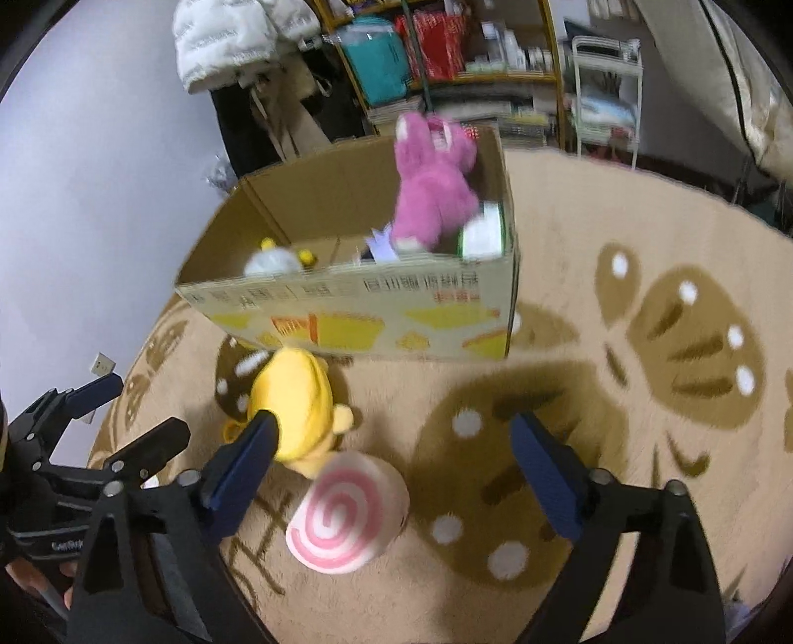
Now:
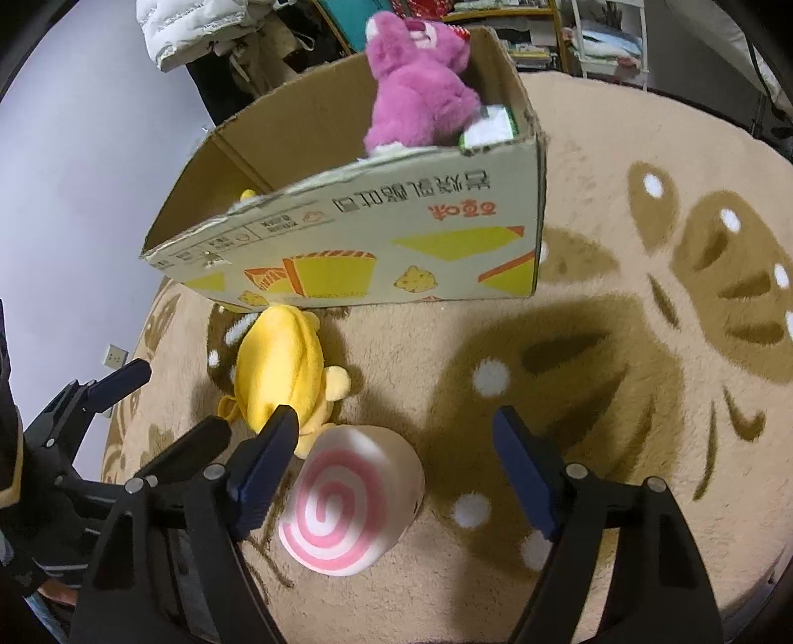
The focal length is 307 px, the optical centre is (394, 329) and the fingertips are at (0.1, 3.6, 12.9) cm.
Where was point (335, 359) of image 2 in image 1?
[340, 399]
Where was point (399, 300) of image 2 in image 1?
[397, 356]
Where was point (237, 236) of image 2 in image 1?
[277, 292]
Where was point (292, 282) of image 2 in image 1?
[311, 332]
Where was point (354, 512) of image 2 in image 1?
[355, 520]
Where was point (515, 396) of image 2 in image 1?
[486, 438]
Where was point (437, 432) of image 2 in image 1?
[421, 464]
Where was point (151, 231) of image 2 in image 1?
[186, 266]
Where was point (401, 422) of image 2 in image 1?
[392, 455]
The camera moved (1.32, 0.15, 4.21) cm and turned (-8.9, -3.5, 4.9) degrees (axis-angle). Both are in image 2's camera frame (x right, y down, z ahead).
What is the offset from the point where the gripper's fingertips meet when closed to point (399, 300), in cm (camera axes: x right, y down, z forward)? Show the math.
Match in image 1: (397, 356)
Lens distortion: small
With the camera's turn undone = (397, 356) rotated by (8.9, 3.5, -4.9) degrees = (416, 307)
Parallax in x = 416 - 399 = 17 px
Pixels from centre = 416 - 394 = 22 px
Depth = (focal length * move right - pixels from centre * move ahead) / parallax = (307 * 1.32 - 22 * 4.21) / 17 = (405.24 - 92.62) / 17 = 312.62 / 17 = 18.4 cm
Right of the camera = (x - centre x) * depth / focal length = (399 - 394) * 18.4 / 307 = 0.3 cm
Down from the camera = (y - centre y) * depth / focal length = (300 - 329) * 18.4 / 307 = -1.7 cm
From the fingertips = (right, down, depth) - fingertips = (0.3, -1.7, 18.4) - (0.1, 3.6, 12.9) = (0.2, -5.3, 5.5) cm
Is that point where the fingertips would close? no
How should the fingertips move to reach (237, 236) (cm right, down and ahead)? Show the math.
Match in image 1: (277, 292)
Lens distortion: too large to triangulate
Estimated depth ≈ 12.8 cm
Right of the camera ≈ -7.5 cm
Down from the camera ≈ -4.4 cm
From the fingertips = (right, down, depth) - fingertips = (-7.5, -4.4, 12.8) - (0.1, 3.6, 12.9) = (-7.6, -8.0, -0.1) cm
Is that point where the fingertips would close? no
